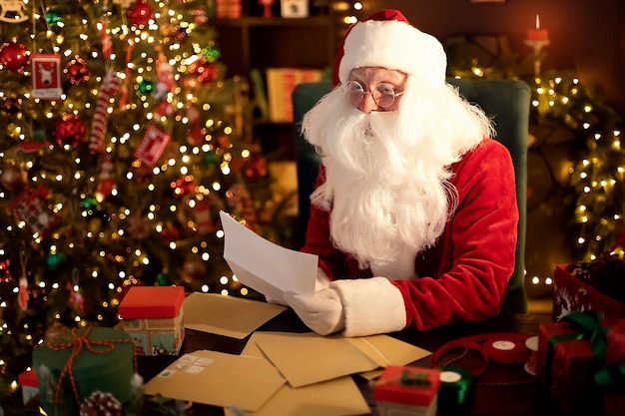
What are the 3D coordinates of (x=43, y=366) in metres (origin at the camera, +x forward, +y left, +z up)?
(1.18, 0.44, -0.26)

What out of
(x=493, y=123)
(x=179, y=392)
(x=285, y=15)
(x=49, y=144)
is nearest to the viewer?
(x=179, y=392)

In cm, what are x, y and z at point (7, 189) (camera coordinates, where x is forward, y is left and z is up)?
(293, 124, 8)

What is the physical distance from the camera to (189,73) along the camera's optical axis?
10.4 feet

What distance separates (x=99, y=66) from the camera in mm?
2855

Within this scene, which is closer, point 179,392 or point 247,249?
point 179,392

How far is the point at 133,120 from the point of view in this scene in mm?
2992

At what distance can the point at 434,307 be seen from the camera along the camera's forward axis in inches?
60.9

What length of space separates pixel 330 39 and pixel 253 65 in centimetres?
64

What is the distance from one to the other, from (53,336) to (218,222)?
201 centimetres

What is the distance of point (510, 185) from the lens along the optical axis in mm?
1777

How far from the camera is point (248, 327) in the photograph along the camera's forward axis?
156 cm

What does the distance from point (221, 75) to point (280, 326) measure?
80.8 inches

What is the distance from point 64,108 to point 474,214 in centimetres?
189

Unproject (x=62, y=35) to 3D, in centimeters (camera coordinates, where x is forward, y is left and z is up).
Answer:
(285, 98, 68)

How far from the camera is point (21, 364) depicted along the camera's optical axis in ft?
9.97

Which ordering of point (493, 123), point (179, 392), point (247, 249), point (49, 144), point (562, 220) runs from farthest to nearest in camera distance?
point (562, 220)
point (49, 144)
point (493, 123)
point (247, 249)
point (179, 392)

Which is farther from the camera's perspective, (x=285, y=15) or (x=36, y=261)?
(x=285, y=15)

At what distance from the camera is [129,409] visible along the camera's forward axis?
1200 millimetres

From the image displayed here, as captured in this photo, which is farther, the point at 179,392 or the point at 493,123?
the point at 493,123

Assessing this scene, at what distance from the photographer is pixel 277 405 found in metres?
1.25

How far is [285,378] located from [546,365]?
47 cm

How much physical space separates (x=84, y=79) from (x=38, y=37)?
254 millimetres
